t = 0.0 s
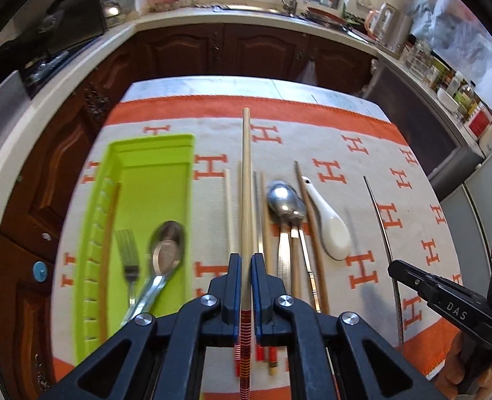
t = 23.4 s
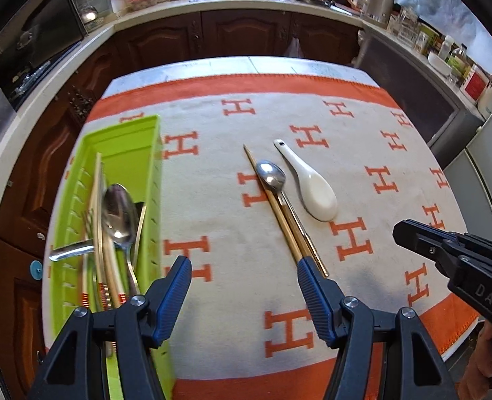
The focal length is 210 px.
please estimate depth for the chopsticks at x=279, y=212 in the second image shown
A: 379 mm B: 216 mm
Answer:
B
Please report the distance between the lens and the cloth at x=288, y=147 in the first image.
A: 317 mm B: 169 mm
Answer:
A
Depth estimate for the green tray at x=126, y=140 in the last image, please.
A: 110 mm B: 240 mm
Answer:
B
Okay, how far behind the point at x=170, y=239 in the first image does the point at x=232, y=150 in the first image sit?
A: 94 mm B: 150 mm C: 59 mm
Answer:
A
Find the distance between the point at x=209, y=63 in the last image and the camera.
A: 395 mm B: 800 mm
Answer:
A
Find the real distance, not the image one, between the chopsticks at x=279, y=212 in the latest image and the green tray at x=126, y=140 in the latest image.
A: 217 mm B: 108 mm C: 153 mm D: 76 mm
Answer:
A
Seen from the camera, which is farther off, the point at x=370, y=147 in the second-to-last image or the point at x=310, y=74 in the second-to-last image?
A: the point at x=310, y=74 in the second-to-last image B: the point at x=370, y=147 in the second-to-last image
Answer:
A
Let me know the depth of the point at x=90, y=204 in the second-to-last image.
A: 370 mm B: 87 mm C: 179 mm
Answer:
C
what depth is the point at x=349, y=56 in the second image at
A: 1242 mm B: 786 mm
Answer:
B
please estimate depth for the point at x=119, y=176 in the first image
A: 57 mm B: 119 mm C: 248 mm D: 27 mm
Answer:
C
